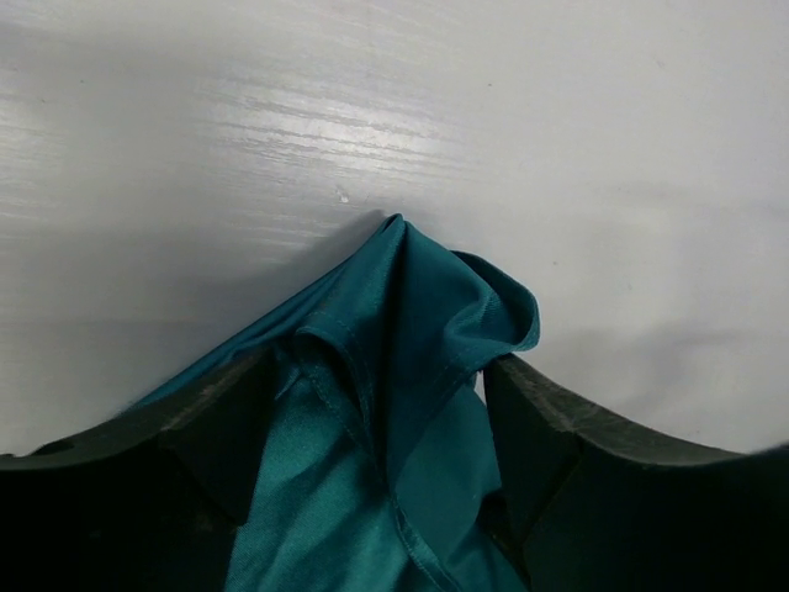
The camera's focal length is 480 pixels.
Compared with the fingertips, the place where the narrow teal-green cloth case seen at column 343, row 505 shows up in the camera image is lower.
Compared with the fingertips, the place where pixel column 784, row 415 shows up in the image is lower.
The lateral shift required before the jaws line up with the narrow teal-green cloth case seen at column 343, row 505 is 0.016 m to the left.
